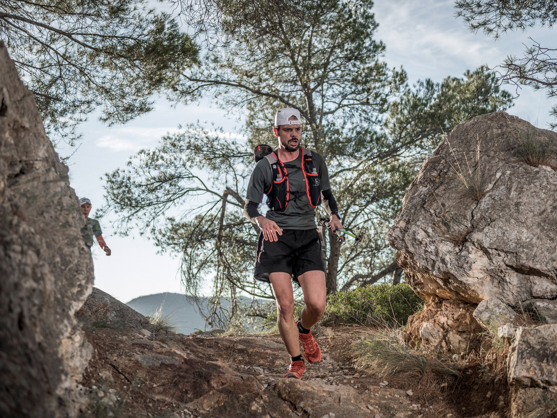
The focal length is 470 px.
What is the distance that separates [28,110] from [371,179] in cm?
882

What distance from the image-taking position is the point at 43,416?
2.00 meters

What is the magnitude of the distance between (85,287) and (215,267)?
8238 millimetres

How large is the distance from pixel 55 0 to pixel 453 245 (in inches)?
241

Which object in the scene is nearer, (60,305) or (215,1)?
(60,305)

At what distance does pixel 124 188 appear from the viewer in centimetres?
1084

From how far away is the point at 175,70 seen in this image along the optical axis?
9391mm

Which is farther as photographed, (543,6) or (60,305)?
(543,6)

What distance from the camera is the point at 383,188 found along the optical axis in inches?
431

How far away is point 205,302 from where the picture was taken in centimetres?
1050

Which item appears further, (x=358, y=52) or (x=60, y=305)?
(x=358, y=52)

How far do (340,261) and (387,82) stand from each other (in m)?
5.06

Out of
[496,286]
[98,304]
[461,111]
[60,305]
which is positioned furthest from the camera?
[461,111]

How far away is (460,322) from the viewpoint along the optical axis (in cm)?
466

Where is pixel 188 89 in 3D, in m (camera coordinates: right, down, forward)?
(-2.10, -2.79, 11.04)

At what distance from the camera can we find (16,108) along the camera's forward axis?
10.0 ft

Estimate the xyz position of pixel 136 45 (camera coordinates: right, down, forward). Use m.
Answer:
(-2.16, -2.47, 7.18)

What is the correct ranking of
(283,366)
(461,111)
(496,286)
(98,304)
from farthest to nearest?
(461,111) > (98,304) > (283,366) > (496,286)

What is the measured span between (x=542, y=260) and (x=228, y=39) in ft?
15.8

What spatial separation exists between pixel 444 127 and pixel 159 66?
6793 millimetres

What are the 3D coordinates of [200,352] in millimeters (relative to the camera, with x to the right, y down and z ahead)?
(-907, 1671, 5482)

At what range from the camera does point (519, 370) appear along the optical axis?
3.50 metres

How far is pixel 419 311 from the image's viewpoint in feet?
18.1
